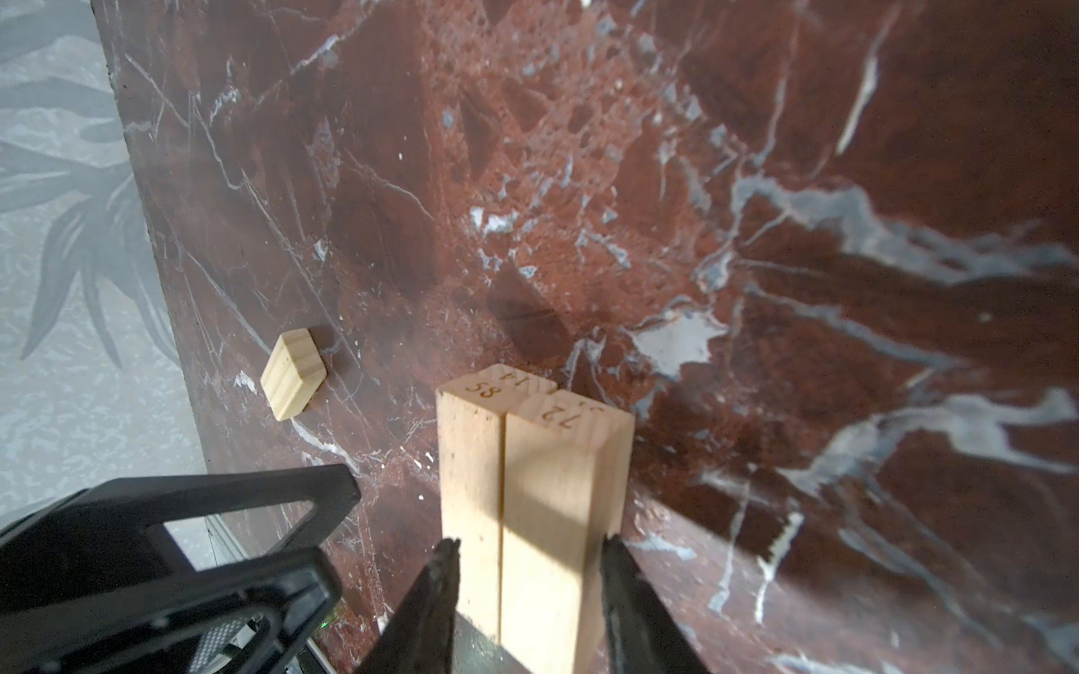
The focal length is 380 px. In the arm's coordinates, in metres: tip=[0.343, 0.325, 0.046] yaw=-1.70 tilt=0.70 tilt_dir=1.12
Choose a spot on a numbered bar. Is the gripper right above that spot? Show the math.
Numbered bar: at (567, 433)
Going straight down, the gripper lands at: (532, 545)
Gap right in the picture ≈ 0.009 m
Gap up in the picture ≈ 0.031 m
Picture right, in the arm's axes = (cos(yaw), sin(yaw)) = (cos(-1.70), sin(-1.70)) = (-0.129, -0.992)
Picture up, in the arm's axes = (-sin(yaw), cos(yaw)) = (0.992, -0.129)
Move = gap right × picture right + gap up × picture up = 0.009 × (-0.129, -0.992) + 0.031 × (0.992, -0.129) = (0.030, -0.013) m
Target = tip + move = (0.343, 0.325) + (0.030, -0.013) = (0.373, 0.312) m
Length of the move = √(0.030² + (-0.013)²) = 0.033 m
Lined up (within 0.02 m)? 0.033 ≥ 0.02, so no
